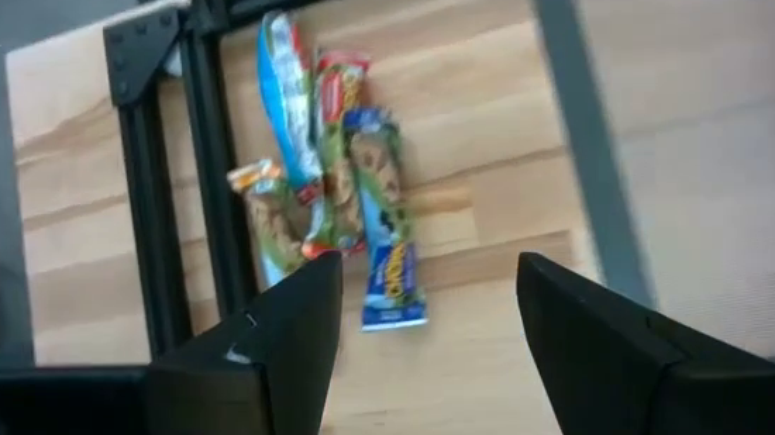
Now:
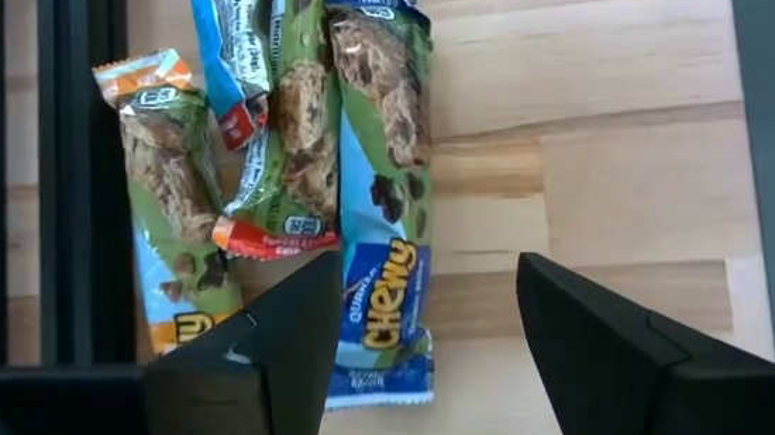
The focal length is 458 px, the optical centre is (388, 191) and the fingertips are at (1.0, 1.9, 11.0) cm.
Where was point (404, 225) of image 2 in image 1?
[398, 234]
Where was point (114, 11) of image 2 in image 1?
[229, 139]
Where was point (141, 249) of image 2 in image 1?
[267, 264]
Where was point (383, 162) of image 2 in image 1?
[384, 204]
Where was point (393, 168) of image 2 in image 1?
[388, 206]
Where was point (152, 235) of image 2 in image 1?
[271, 256]
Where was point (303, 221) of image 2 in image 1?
[346, 239]
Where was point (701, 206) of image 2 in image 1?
[553, 203]
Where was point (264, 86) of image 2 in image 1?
[319, 173]
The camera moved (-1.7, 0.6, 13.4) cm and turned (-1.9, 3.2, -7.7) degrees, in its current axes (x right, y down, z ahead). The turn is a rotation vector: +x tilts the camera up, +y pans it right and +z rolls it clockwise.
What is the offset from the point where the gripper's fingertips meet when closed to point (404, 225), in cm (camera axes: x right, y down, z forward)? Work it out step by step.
Same point in image 1: (398, 234)
Lens distortion: small, but the point shifts too little to triangulate reliably
Depth by eye ≈ 13.1 cm
Right of the camera = (x - centre x) × depth / focal length = (404 - 388) × 13.1 / 458 = 0.5 cm
Down from the camera = (y - centre y) × depth / focal length = (225 - 191) × 13.1 / 458 = 1.0 cm
From the fingertips = (right, down, depth) - fingertips = (0.5, 1.0, 13.1) - (1.0, 1.9, 11.0) = (-0.5, -0.9, 2.1) cm
Between the fingers? no
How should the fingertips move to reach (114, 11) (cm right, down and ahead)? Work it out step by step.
Same point in image 1: (229, 139)
Lens distortion: small
Without the rotation = (229, 139) rotated by (1.9, -3.2, 7.7) degrees = (209, 99)
Shift in x = 209 - 114 = 95 px
Pixels from centre = 209 - 388 = -179 px
Depth = (focal length × move right - pixels from centre × move ahead) / shift = (458 × (-1.7) - (-179) × 13.4) / 95 = (-778.6 - (-2398.6)) / 95 = 1620 / 95 = 17.1 cm
Right of the camera ≈ -10.4 cm
Down from the camera ≈ -6.8 cm
From the fingertips = (right, down, depth) - fingertips = (-10.4, -6.8, 17.1) - (1.0, 1.9, 11.0) = (-11.4, -8.7, 6.1) cm
Between the fingers? no
